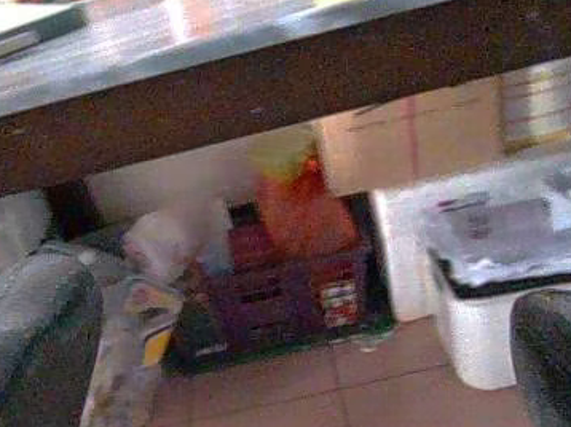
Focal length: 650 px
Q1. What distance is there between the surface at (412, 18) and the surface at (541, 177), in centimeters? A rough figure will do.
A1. 64 cm

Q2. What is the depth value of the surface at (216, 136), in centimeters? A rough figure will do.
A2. 57 cm

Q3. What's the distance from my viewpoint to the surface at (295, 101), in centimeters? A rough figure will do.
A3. 56 cm

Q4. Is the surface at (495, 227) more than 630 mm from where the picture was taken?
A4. Yep

